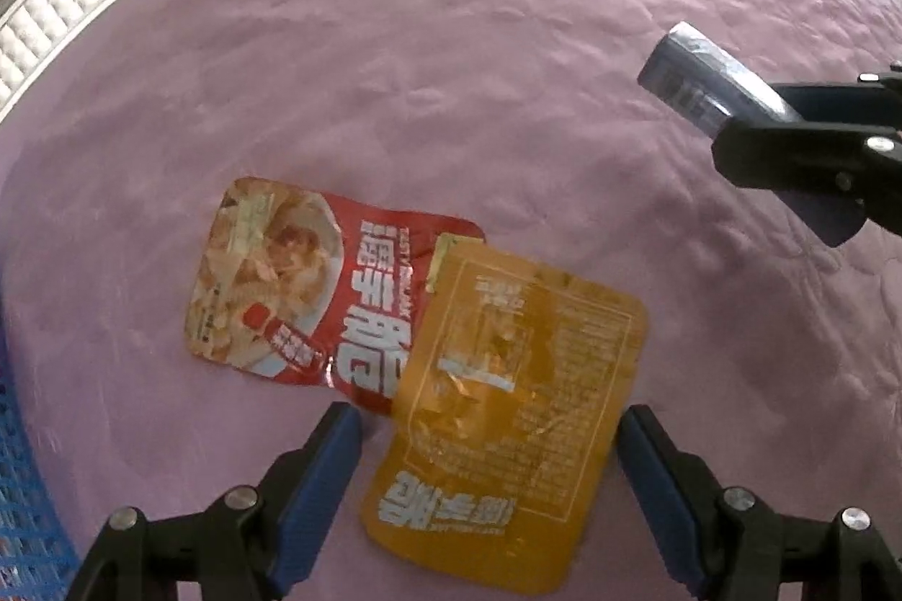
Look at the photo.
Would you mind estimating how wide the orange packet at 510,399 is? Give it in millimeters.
59 mm wide.
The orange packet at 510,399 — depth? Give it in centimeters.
11.3 cm from the camera.
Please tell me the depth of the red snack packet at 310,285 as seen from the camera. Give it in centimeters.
Estimated at 12.2 cm.
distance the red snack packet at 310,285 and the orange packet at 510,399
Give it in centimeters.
Somewhere around 6.6 cm.
